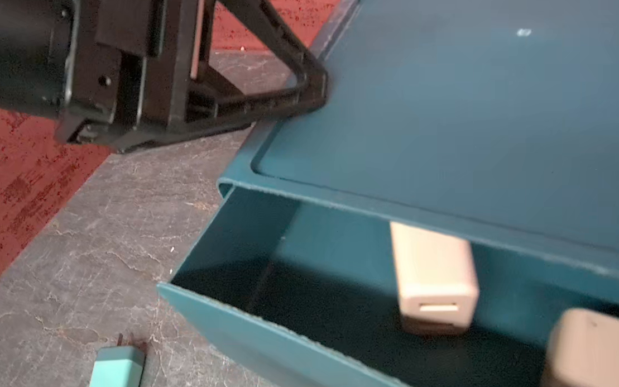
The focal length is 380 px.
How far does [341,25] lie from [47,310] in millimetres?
443

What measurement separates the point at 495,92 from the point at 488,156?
0.03 m

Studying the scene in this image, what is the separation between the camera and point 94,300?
0.40 metres

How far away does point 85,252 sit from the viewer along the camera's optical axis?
45.6 cm

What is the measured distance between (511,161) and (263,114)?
0.08 metres

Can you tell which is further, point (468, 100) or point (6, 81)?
point (468, 100)

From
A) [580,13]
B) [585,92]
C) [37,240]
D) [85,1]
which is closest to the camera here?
[85,1]

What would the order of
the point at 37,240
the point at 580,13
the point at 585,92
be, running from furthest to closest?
1. the point at 37,240
2. the point at 580,13
3. the point at 585,92

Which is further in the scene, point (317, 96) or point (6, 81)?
point (317, 96)

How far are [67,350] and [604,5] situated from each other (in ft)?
1.59

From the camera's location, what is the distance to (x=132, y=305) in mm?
389

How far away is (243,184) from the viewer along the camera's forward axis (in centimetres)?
14.6

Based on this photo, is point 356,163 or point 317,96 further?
point 317,96

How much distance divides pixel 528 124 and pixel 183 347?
1.080 feet

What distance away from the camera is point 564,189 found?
12.2 centimetres

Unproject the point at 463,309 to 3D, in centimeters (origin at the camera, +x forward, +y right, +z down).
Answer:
(14.8, 5.5, 4.0)

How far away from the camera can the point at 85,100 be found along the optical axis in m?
0.10

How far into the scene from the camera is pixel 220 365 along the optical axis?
13.00 inches

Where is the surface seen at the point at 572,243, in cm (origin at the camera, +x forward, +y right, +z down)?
(11.0, 6.8, 1.3)

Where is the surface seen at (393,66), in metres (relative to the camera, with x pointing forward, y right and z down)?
(0.176, 0.035, -0.052)

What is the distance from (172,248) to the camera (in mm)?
431

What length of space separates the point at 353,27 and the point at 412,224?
120mm

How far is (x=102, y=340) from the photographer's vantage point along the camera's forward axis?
368 millimetres
